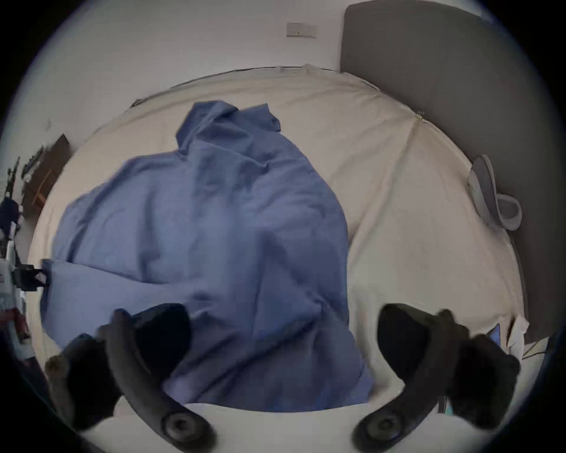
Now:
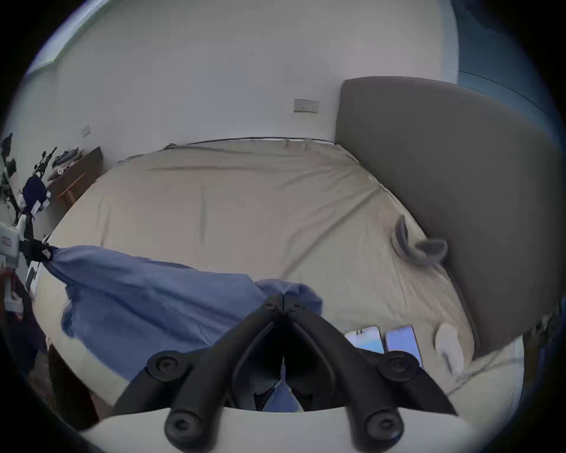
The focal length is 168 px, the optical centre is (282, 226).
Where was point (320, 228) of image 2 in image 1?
[378, 161]
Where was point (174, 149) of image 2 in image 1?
[140, 104]
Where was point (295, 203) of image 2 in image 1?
[318, 122]
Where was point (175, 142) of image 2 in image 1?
[142, 96]
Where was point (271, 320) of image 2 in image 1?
on the gripper
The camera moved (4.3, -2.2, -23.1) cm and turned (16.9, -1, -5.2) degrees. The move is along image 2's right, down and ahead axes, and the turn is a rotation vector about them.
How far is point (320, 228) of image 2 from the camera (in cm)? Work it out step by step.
In image 1: (378, 161)
Lens distortion: too large to triangulate
Depth by eye ≈ 45.2 cm
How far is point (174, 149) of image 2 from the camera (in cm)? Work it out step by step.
In image 1: (140, 104)
Lens distortion: too large to triangulate
Depth by eye ≈ 102.6 cm
